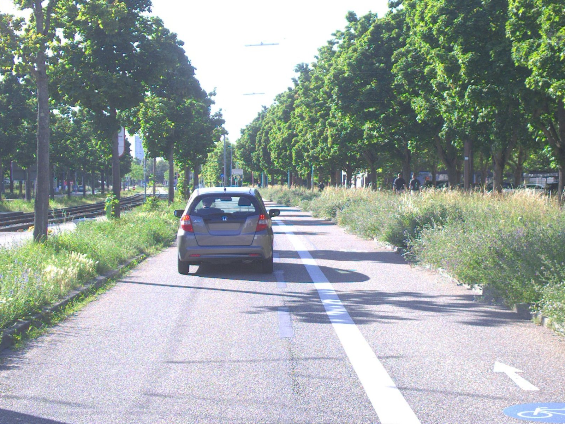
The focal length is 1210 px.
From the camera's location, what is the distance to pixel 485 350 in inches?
443

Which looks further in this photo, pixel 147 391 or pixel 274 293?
pixel 274 293

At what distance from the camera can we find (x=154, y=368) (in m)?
10.6

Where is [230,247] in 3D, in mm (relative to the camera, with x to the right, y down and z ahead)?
(-854, 588, 20016)

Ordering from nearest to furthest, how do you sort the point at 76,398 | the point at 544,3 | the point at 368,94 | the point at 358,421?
the point at 358,421 < the point at 76,398 < the point at 544,3 < the point at 368,94

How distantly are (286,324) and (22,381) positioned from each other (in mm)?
4288

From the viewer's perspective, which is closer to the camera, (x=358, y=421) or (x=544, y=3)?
(x=358, y=421)

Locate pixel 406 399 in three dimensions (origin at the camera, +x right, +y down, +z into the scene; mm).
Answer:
(889, 1336, 8703)

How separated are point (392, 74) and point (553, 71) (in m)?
32.7

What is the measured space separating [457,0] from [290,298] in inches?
1027

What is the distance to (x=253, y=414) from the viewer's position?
8320 mm

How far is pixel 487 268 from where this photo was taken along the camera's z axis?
56.2 feet

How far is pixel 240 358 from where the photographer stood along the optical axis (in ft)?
36.0

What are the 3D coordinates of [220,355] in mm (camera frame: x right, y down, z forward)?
(-575, 1325, 11249)

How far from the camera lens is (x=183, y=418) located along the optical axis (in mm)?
8185

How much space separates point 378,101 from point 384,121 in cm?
493

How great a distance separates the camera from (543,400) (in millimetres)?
8681

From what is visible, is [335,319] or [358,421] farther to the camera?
[335,319]

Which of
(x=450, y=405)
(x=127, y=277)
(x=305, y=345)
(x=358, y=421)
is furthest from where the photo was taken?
(x=127, y=277)

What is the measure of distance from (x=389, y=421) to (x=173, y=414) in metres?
1.50

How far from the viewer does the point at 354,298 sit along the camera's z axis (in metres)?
16.5

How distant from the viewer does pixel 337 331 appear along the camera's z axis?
12906mm

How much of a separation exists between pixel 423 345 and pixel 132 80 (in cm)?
2028
